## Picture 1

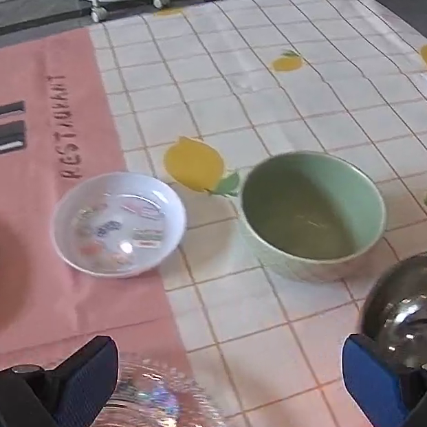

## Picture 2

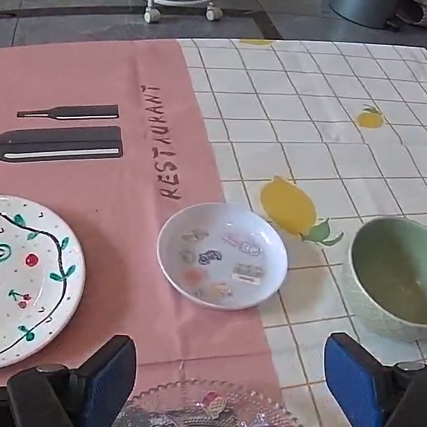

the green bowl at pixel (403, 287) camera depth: 40 centimeters.
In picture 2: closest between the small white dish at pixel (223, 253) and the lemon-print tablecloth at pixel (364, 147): The small white dish.
